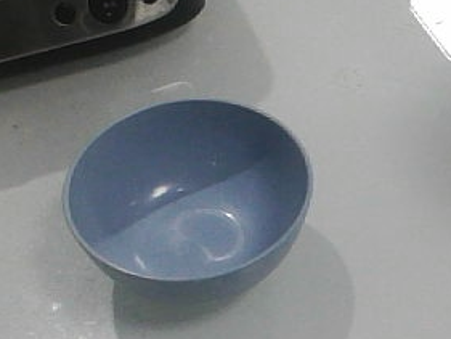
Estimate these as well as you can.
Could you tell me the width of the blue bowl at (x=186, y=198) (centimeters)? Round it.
13
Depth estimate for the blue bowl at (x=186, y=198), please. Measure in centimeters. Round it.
48
